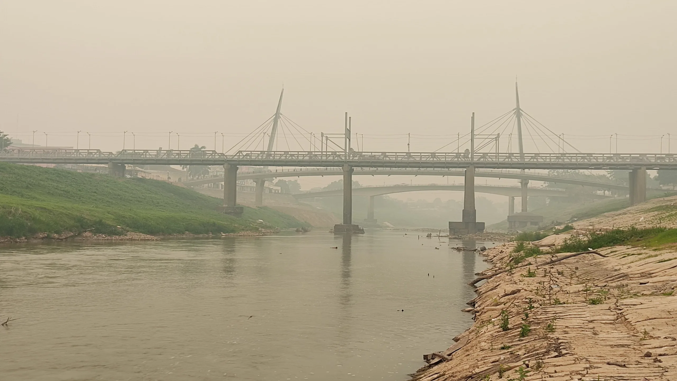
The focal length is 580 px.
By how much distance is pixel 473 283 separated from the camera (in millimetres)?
33466

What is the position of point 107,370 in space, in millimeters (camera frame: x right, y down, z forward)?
(-5837, 4539, 14750)

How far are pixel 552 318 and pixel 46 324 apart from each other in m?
16.3

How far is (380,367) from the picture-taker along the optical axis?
15600 millimetres

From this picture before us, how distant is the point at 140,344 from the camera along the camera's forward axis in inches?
690

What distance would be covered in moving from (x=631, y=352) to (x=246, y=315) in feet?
47.8

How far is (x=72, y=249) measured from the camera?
162 feet

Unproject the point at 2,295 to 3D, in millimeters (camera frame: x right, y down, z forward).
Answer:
(-14530, 4550, 25252)

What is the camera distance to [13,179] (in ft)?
255

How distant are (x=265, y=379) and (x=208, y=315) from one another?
8.67m

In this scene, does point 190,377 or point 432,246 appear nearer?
point 190,377

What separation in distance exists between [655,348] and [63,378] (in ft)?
43.0

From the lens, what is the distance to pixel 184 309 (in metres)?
23.6

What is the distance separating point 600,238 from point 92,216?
55.5m

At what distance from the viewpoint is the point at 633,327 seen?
13240 millimetres

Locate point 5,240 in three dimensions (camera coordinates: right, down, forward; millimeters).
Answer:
(-29997, 4540, 52630)

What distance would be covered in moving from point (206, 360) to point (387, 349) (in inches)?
210

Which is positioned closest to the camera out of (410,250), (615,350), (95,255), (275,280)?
(615,350)

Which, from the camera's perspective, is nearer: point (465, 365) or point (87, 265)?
point (465, 365)

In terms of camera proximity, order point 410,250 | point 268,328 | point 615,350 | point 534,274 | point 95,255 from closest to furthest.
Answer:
1. point 615,350
2. point 268,328
3. point 534,274
4. point 95,255
5. point 410,250

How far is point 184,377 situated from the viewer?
1433cm

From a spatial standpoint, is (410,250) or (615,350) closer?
(615,350)

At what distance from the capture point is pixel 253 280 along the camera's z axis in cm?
3387
